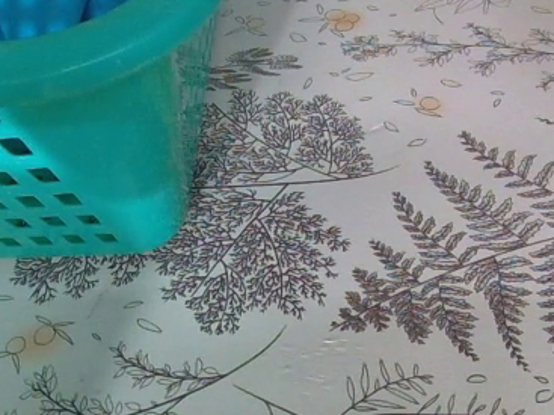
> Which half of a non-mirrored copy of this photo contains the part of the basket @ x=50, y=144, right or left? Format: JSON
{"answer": "left"}
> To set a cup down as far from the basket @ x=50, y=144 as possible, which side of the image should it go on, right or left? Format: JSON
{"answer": "right"}
